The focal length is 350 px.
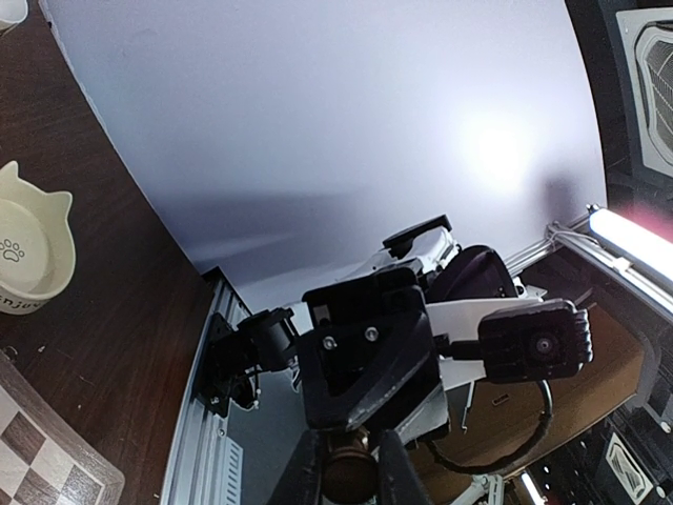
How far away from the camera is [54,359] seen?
24.5 centimetres

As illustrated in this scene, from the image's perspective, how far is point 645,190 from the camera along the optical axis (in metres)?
1.538

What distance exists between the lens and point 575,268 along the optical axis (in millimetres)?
718

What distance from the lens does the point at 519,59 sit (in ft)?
1.882

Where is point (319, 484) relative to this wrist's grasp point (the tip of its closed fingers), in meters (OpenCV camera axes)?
(-0.008, 0.002, -0.017)

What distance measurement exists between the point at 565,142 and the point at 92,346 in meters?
0.919

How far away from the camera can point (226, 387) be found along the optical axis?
0.491 meters

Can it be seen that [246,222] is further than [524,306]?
Yes

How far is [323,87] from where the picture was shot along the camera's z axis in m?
0.570

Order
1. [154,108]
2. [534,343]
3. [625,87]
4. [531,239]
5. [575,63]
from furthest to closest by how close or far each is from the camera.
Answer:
1. [625,87]
2. [531,239]
3. [575,63]
4. [154,108]
5. [534,343]

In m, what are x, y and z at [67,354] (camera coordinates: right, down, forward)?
(-0.271, 0.089, 0.264)

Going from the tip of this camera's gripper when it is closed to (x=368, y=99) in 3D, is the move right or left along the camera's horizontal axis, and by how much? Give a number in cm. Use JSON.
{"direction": "right", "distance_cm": 3.9}

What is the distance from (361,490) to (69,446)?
0.268 meters

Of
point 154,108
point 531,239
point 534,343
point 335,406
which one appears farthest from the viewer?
point 531,239

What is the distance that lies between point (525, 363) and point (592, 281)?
26.67 inches

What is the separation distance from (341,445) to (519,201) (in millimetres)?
762

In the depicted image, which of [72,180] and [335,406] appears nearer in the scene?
[335,406]

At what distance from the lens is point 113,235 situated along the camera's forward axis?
417mm

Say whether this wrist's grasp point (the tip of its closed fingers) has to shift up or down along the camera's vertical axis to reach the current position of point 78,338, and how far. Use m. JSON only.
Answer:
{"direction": "down", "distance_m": 0.024}

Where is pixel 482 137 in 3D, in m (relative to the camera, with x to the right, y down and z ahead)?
(0.272, -0.252, 0.646)

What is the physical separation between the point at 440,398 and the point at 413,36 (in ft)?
2.012

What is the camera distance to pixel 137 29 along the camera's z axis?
46.4 cm

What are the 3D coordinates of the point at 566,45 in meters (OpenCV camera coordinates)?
(0.472, -0.466, 0.561)

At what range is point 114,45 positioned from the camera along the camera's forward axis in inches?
18.37

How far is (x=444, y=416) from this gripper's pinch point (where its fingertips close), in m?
0.088

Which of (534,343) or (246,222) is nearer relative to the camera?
(534,343)

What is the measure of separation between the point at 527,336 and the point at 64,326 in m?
0.391
